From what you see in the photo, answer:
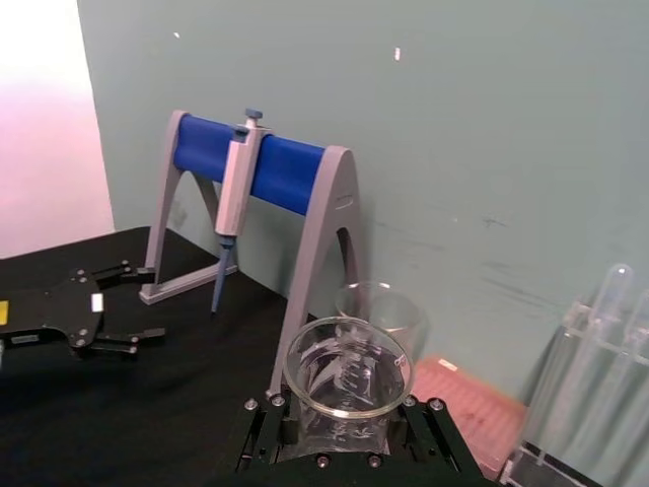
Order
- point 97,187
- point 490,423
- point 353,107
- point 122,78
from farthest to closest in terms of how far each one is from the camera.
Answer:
point 97,187
point 122,78
point 353,107
point 490,423

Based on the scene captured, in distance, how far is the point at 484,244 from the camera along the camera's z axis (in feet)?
1.29

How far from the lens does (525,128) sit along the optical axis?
341 mm

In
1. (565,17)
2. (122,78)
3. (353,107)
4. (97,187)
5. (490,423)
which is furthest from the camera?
(97,187)

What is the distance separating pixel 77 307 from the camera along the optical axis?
0.36 meters

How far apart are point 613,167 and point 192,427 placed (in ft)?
1.45

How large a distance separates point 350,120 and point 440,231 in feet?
0.54

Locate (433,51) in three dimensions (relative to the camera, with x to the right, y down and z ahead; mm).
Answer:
(106, -183, 376)

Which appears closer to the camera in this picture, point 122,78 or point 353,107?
point 353,107

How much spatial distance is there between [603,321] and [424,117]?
0.784ft

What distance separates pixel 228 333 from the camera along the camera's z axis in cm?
54.3

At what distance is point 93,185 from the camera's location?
102.2cm

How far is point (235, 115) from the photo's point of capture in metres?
0.60

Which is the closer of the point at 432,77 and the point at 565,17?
the point at 565,17

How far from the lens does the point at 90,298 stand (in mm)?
368

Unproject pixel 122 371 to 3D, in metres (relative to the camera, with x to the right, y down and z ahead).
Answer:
(-0.233, 0.149, 0.462)

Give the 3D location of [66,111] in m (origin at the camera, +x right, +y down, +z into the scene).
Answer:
(-0.593, -0.308, 0.918)

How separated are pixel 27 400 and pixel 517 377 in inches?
20.08

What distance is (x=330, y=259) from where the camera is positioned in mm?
549

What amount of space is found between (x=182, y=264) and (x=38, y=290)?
1.170ft

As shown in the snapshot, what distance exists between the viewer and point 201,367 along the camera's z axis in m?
0.48

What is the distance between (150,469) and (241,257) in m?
0.38
